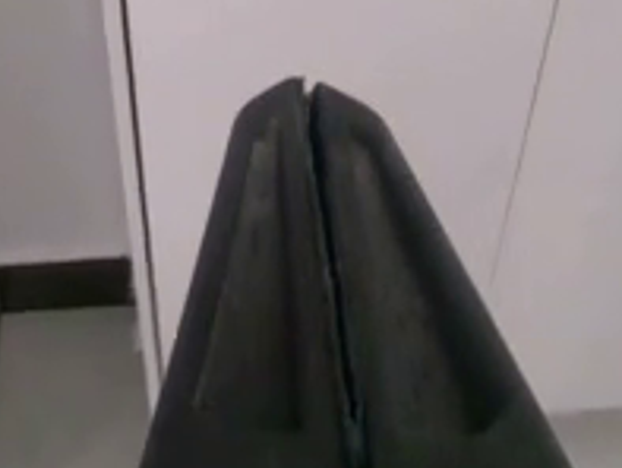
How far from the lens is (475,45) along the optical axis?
0.628m

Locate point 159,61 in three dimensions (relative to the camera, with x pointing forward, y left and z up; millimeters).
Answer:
(602, 91, 103)

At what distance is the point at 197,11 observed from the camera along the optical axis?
58.0 cm

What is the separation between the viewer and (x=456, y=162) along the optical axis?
2.291 ft

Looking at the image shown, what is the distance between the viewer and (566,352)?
2.912 ft

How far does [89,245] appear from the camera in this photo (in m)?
1.108

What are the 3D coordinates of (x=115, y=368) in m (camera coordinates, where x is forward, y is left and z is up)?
(1.101, 0.212, -0.143)

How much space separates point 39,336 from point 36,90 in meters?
0.306

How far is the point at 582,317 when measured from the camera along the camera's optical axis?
85.1 cm

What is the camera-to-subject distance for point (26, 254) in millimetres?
1106

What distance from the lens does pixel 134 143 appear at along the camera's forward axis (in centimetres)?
63.7

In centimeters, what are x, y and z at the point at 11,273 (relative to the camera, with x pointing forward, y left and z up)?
(111.2, 33.1, -4.3)

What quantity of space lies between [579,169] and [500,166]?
0.059 meters

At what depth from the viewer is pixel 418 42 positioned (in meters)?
0.621
